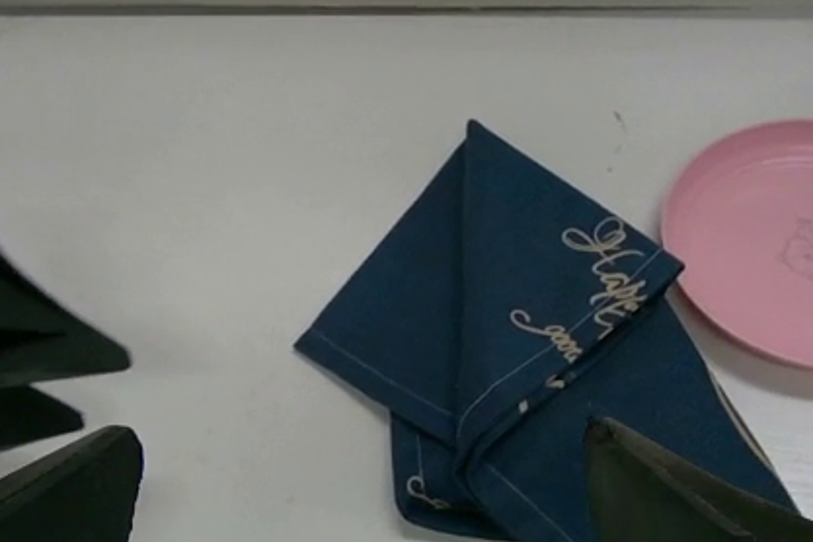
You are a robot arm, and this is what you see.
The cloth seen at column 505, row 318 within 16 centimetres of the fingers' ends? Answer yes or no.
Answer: No.
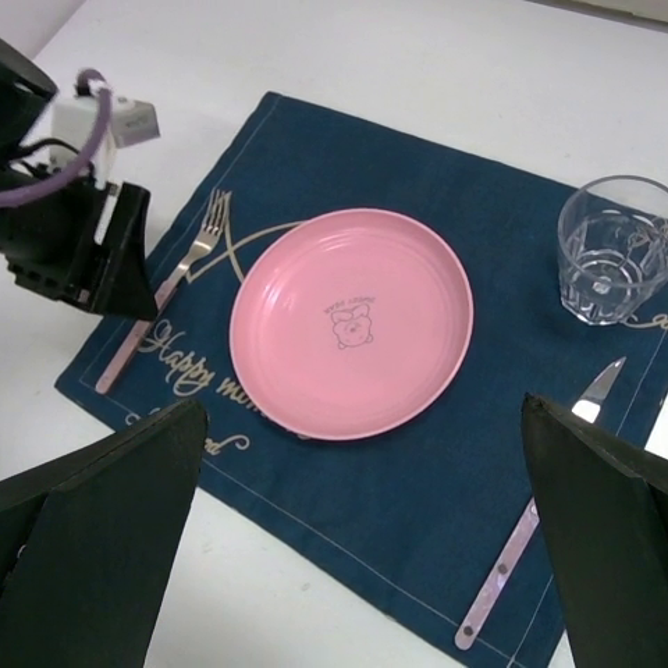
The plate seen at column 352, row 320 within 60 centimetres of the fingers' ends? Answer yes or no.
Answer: Yes.
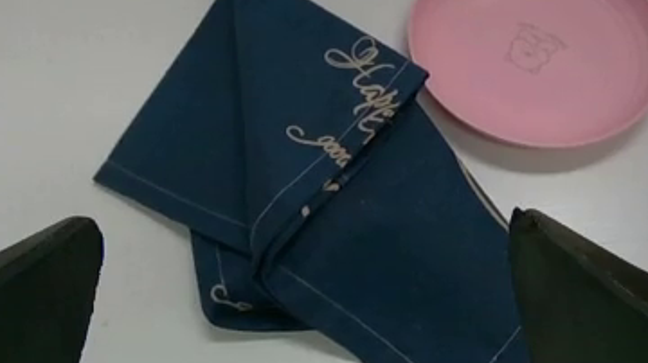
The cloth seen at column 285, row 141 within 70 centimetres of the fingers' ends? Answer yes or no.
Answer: Yes.
